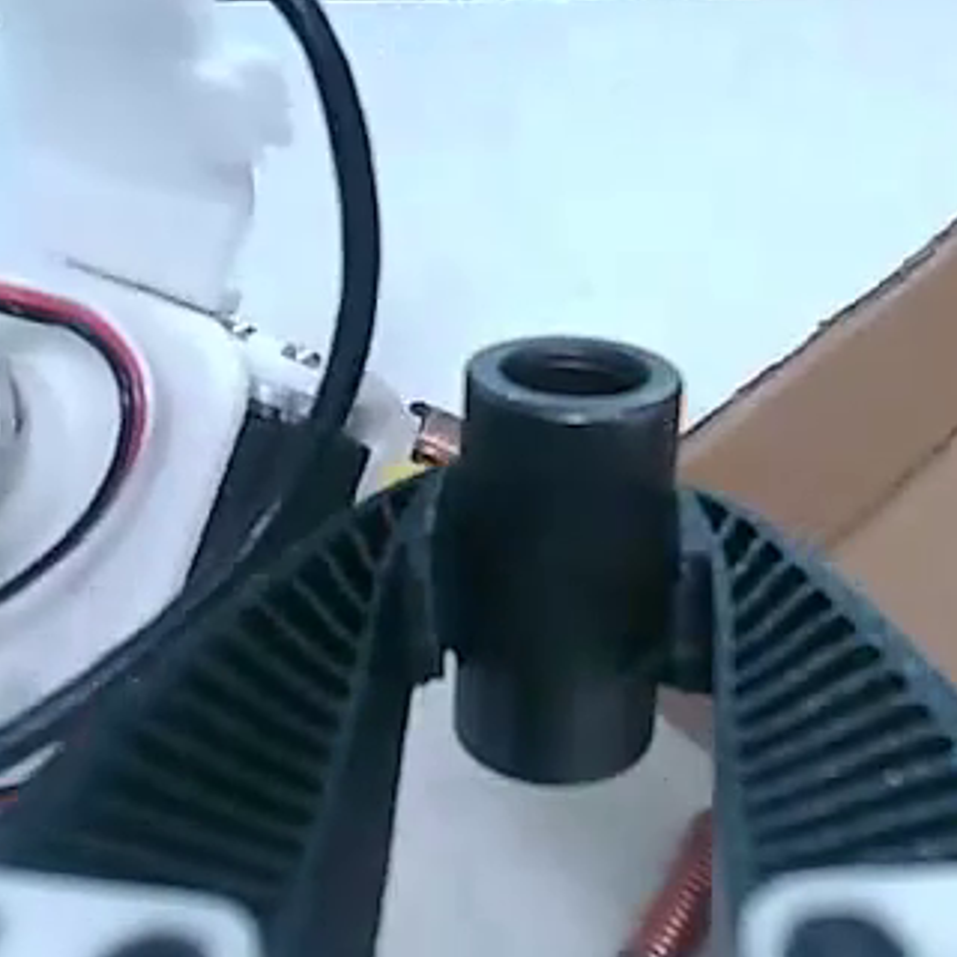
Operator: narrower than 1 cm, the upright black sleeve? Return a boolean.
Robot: false
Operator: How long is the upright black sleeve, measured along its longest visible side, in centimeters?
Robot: roughly 3.9 cm
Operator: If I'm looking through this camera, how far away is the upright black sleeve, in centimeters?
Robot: roughly 10.7 cm
